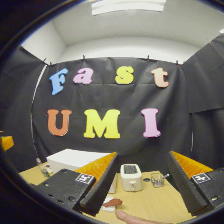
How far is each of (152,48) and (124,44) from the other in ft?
1.44

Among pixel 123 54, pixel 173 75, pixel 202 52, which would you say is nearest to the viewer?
pixel 202 52

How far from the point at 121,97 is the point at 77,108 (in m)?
0.47

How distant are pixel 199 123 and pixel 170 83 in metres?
0.57

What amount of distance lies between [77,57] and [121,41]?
76.2cm

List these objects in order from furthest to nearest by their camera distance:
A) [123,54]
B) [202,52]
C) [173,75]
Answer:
[123,54]
[173,75]
[202,52]

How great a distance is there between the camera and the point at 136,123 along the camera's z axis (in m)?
0.90

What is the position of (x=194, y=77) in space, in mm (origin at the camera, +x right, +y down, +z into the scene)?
(799, -425, 688)

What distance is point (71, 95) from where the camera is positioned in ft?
3.38

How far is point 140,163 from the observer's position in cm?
81.1

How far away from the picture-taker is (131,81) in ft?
3.29

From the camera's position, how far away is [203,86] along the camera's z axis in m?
0.58

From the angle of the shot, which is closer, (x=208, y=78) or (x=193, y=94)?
(x=208, y=78)

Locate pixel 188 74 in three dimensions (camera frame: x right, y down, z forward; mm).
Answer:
(806, -498, 781)

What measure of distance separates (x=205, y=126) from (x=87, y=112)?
1.11 meters

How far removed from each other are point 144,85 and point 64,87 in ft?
2.95

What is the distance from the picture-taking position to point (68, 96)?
3.363 feet

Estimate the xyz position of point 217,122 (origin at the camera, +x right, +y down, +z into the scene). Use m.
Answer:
(0.761, 0.090, 0.418)

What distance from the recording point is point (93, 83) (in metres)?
1.05

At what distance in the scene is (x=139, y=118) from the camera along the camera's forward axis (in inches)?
35.79

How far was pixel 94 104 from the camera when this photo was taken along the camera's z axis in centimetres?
100.2

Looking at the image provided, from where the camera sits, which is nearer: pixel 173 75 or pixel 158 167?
pixel 158 167
